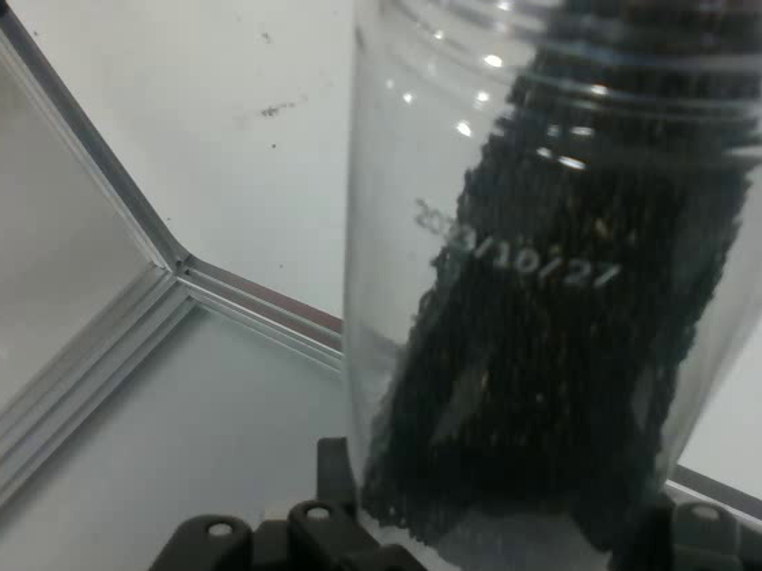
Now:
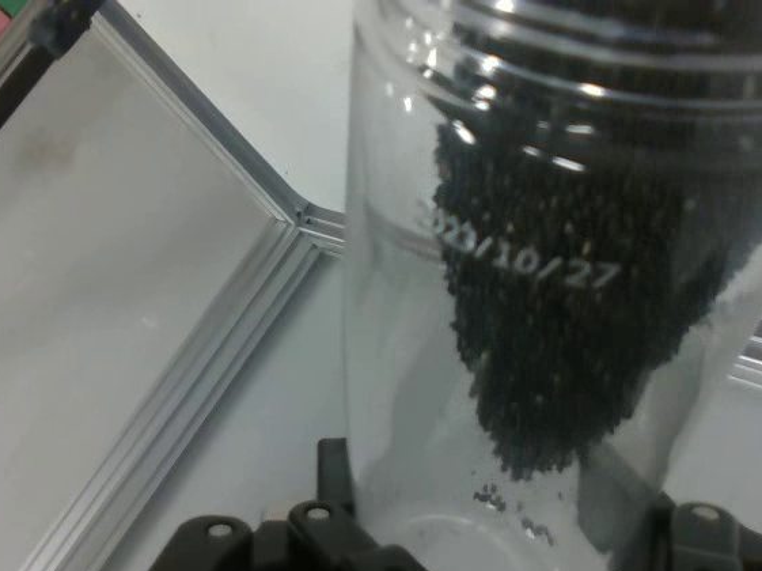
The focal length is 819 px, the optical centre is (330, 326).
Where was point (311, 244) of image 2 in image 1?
[187, 295]
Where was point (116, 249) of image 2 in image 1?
out of view
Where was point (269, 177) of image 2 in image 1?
[153, 220]
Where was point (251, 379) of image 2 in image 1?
[101, 426]
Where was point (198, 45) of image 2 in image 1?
[94, 74]
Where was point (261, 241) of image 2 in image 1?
[135, 284]
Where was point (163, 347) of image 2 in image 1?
[11, 379]
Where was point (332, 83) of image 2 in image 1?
[225, 136]
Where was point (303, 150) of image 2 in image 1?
[189, 198]
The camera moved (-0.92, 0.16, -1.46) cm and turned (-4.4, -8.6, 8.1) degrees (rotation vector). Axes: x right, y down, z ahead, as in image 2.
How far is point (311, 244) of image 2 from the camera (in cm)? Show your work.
Match in image 1: (187, 295)
Lens distortion: small
Corrected for the turn = (187, 295) rotated by (4.4, 8.6, -8.1) degrees = (303, 244)
Shift in x = 303 - 311 = -8 px, too small to triangulate
Depth by eye ≈ 107.9 cm
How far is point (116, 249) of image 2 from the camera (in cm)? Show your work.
Match in image 1: out of view, so can't triangulate
Depth by eye ≈ 142.5 cm
